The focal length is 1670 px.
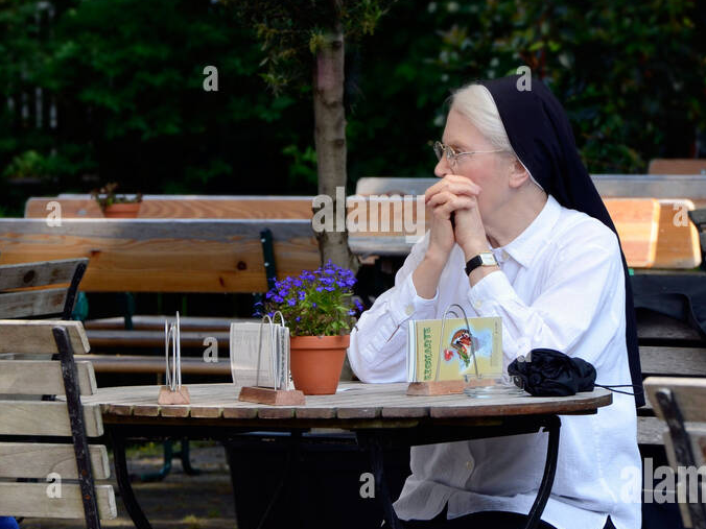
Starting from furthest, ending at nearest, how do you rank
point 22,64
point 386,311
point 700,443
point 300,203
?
point 22,64 → point 300,203 → point 386,311 → point 700,443

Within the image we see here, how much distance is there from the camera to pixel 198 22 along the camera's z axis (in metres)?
15.1

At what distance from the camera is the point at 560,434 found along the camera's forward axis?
3541 mm

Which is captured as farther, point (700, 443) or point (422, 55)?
point (422, 55)

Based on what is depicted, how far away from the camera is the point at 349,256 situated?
6.38 metres

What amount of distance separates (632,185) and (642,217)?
2.60ft

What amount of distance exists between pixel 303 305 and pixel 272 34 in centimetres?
242

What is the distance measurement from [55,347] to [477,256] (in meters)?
1.00

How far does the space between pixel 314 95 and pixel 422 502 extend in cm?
253

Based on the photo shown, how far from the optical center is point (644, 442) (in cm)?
426

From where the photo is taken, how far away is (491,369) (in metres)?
3.56

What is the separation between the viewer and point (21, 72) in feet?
50.3

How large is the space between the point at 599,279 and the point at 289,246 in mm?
3481

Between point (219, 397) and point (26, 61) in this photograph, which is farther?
point (26, 61)

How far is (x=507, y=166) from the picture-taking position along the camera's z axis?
3833 mm

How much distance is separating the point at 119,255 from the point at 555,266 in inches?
155

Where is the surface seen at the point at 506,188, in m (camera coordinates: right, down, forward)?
(0.35, -0.17, 3.84)

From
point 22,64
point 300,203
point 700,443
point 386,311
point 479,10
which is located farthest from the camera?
point 22,64

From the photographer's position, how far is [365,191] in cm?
891

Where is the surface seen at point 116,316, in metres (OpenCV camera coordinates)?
(-1.39, 0.31, 9.83)

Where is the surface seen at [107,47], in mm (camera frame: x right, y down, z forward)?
(-2242, -1981, 15287)

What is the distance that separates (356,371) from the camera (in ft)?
13.0

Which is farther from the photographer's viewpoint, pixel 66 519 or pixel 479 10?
pixel 479 10
